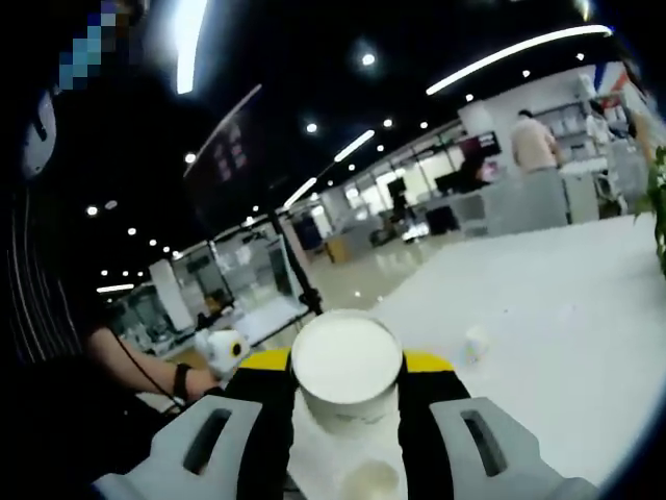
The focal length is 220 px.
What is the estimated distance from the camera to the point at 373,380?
0.274ft

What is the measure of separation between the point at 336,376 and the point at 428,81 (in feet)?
14.086

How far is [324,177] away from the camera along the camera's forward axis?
18.517 feet

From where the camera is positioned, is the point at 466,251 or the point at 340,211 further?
the point at 340,211

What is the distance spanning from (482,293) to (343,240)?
5000 millimetres

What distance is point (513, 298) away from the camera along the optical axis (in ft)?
1.528

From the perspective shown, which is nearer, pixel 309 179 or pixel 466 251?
pixel 466 251

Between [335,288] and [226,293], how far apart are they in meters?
3.415

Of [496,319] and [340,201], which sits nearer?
[496,319]

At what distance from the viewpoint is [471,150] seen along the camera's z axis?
2298mm

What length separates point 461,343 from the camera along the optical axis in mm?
433

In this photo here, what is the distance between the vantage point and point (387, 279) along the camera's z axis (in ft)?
11.741

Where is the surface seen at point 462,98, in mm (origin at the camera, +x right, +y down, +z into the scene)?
(2626, -3441, 3471)

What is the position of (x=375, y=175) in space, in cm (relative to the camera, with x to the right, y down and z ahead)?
(81.8, -205.5, 553.1)

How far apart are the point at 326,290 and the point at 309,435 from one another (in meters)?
3.993

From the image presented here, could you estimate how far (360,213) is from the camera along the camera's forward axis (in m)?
5.662

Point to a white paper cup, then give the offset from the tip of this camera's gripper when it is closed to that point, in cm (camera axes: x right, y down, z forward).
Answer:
(346, 367), offset (-1.0, -0.6, -3.9)

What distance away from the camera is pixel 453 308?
0.586 metres
